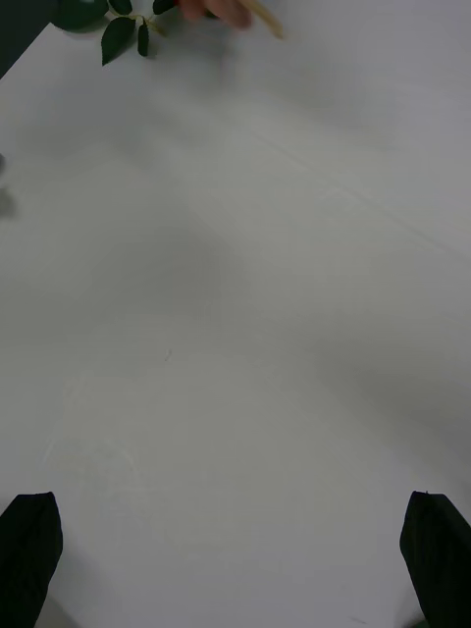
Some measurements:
Please tell me the depth of the surface at (135, 258) as seen from the camera.
Answer:
364 mm
What's the range from the camera to the surface at (135, 575)?
Answer:
313 mm
Depth reading at the surface at (433, 317)?
Answer:
328 mm
How far from the camera would you say the surface at (180, 464) is?
Answer:
326 mm
depth from camera for the surface at (348, 459)
Answer:
314 mm
The surface at (348, 459) to the surface at (135, 258), how far?
Answer:
259 mm
